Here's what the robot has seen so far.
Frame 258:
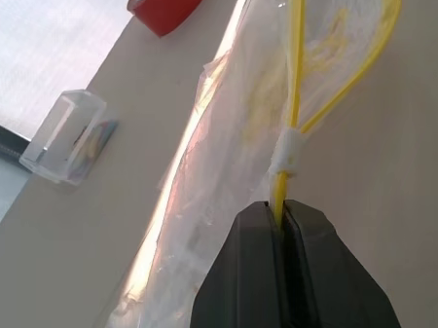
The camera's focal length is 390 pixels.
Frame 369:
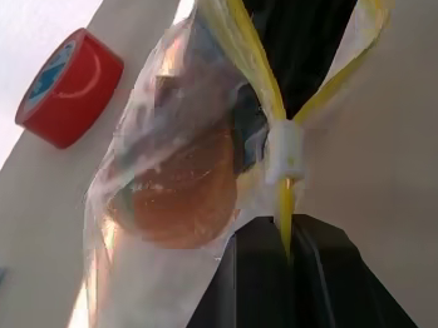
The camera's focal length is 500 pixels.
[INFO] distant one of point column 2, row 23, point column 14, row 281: point column 2, row 23
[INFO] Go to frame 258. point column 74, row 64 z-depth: 82 cm
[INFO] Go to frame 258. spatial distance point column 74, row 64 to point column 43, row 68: 6 cm
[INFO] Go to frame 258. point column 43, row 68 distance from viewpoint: 80 cm
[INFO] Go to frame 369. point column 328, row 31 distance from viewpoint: 13 cm
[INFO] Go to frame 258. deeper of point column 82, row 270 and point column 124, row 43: point column 124, row 43
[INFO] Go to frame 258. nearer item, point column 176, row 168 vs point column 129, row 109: point column 176, row 168
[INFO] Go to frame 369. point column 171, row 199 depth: 16 cm
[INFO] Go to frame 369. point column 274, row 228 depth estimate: 9 cm
